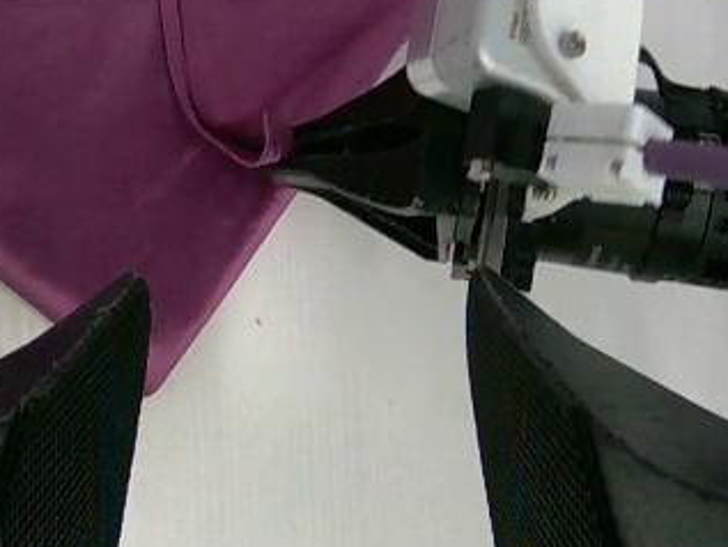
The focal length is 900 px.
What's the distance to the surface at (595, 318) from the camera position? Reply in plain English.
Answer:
I'd estimate 0.531 metres.
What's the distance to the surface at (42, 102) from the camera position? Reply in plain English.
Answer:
I'd estimate 0.331 metres.
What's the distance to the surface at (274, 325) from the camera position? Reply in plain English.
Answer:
I'd estimate 0.399 metres.
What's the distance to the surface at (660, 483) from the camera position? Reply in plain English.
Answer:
I'd estimate 0.070 metres.
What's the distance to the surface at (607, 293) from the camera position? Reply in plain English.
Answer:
I'd estimate 0.536 metres.
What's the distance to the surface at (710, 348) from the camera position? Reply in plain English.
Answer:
I'd estimate 0.600 metres.
